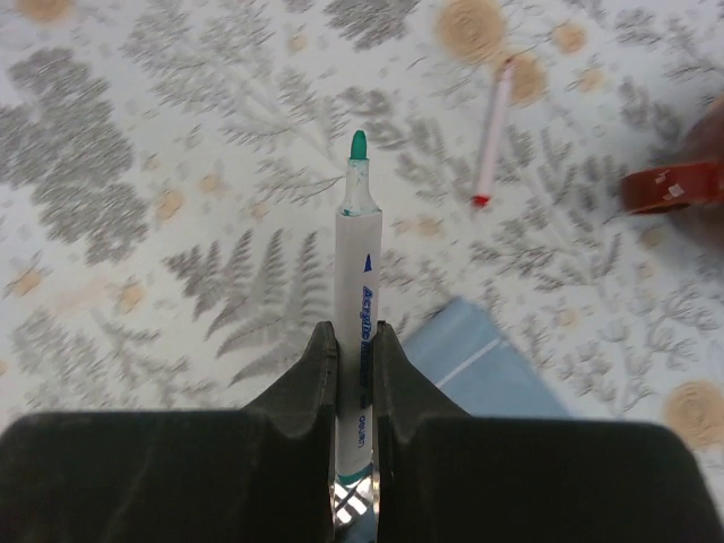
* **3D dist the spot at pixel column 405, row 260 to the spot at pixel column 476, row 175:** 6.4 cm
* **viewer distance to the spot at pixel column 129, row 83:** 25.8 cm
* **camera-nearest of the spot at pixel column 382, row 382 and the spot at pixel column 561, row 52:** the spot at pixel column 382, row 382
